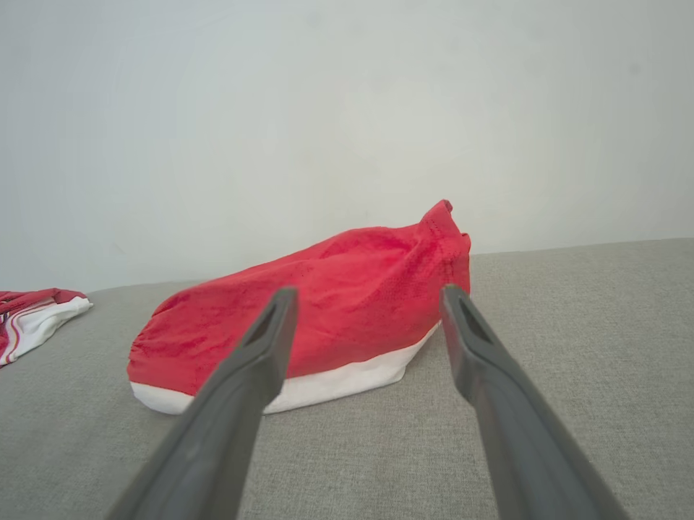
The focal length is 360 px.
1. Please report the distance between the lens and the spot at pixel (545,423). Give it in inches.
Approximately 2.4 inches.
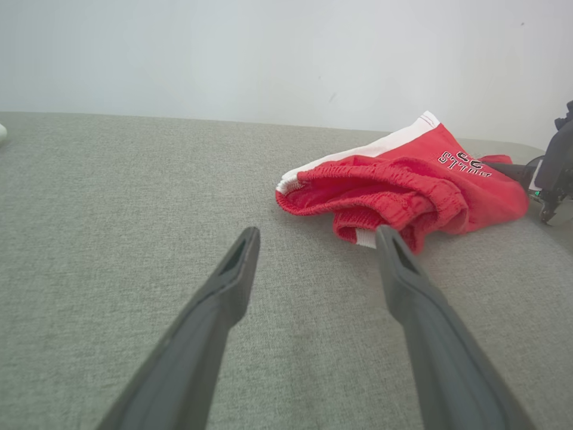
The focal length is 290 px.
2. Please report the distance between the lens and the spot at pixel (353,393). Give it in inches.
Approximately 5.6 inches.
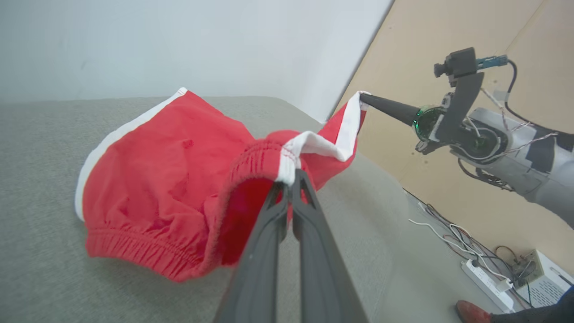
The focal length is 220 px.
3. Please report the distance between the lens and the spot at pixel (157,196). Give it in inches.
Approximately 8.4 inches.
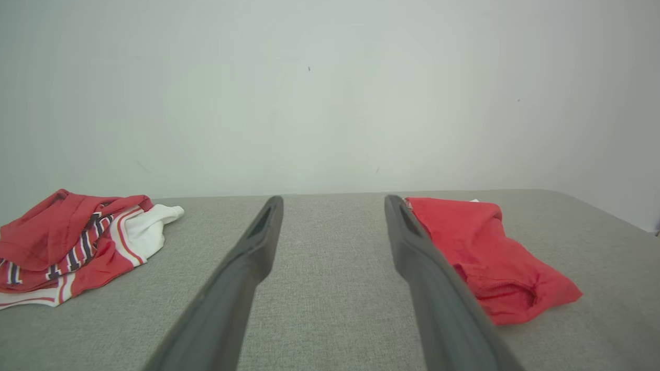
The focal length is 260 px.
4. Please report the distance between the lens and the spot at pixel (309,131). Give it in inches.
Approximately 25.2 inches.
